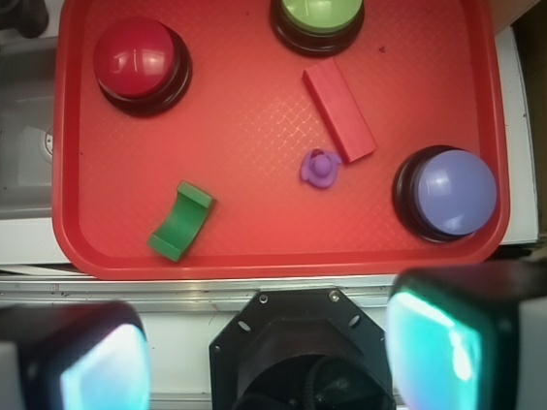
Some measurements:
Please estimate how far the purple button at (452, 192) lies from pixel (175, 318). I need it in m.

0.26 m

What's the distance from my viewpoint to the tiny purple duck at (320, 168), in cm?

I'd estimate 27 cm.

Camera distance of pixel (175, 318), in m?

Roughly 0.29 m from the viewpoint.

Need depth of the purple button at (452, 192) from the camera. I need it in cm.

26 cm.

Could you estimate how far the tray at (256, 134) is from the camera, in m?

Looks like 0.29 m.

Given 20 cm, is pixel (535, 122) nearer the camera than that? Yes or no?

No

